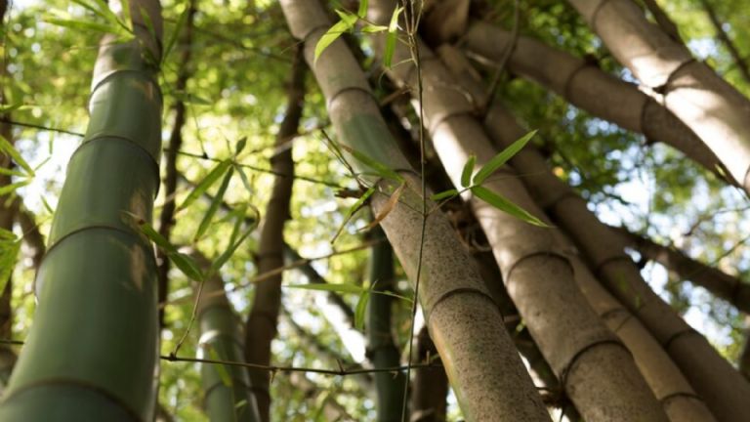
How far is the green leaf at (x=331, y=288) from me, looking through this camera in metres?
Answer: 1.90
